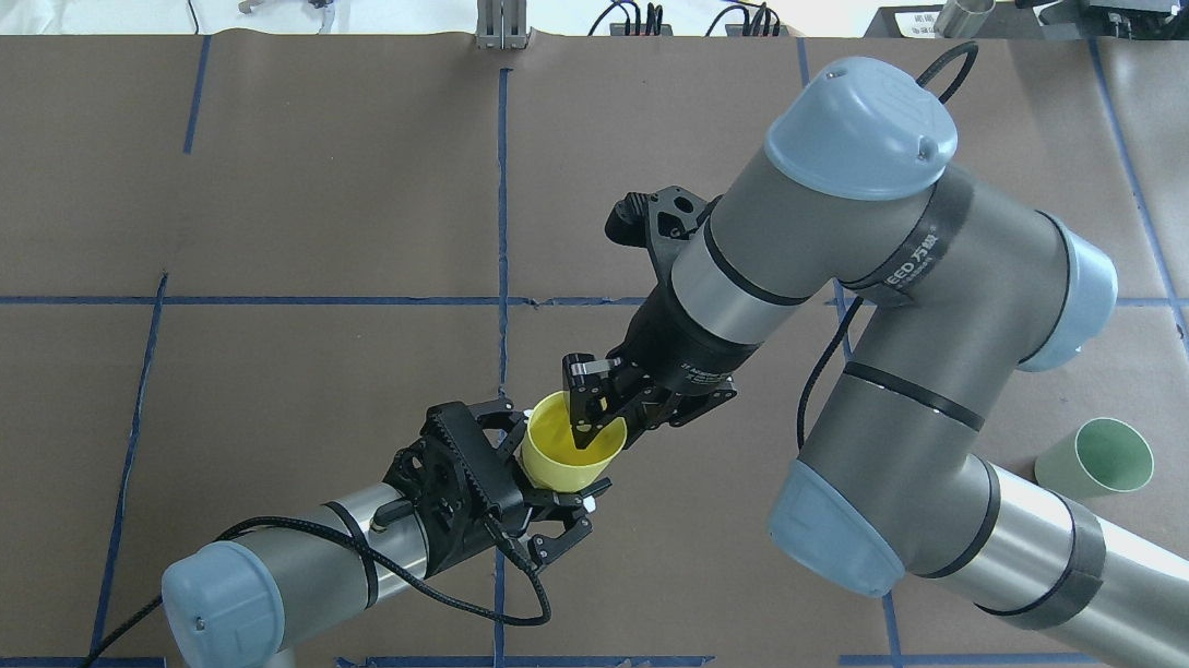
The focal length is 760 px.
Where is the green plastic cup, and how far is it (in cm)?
(1107, 454), 80.1 cm
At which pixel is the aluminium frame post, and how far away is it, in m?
(500, 24), 0.990 m
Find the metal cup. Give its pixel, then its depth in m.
(955, 18), 1.083 m
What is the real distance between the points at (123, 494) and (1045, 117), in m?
1.214
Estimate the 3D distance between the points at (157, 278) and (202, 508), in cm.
28.7
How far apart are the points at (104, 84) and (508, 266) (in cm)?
59.8
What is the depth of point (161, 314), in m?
0.889
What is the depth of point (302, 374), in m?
0.862
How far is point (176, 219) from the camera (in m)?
0.933
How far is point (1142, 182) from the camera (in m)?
0.969
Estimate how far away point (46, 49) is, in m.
1.025
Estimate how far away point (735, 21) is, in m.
1.162
